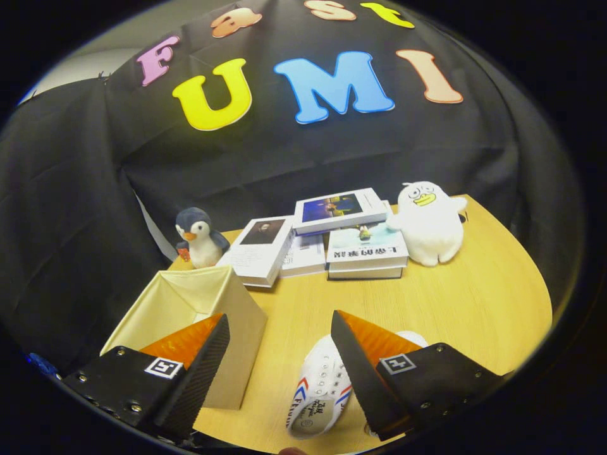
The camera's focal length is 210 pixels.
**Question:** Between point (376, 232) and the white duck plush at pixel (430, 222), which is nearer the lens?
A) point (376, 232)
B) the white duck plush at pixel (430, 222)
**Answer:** B) the white duck plush at pixel (430, 222)

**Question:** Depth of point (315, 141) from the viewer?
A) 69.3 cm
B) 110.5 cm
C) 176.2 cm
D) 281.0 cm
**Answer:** A) 69.3 cm

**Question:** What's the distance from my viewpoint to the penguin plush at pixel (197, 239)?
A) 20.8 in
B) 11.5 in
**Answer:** A) 20.8 in

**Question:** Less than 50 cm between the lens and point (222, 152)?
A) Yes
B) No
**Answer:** B) No

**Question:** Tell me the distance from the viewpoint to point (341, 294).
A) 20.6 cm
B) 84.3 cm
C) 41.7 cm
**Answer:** C) 41.7 cm

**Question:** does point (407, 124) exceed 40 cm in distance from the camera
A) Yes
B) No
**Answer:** A) Yes

